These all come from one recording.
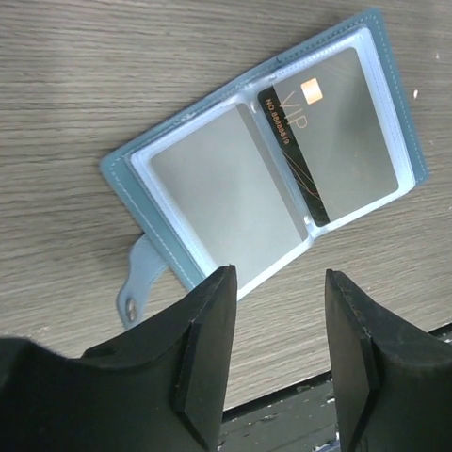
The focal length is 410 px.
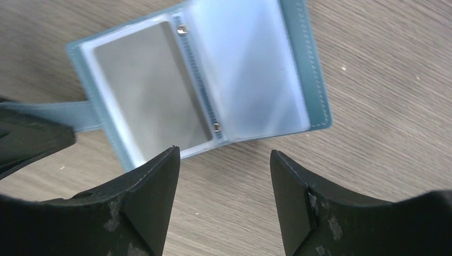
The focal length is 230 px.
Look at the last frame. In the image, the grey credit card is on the left.
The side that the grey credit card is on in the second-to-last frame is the right.
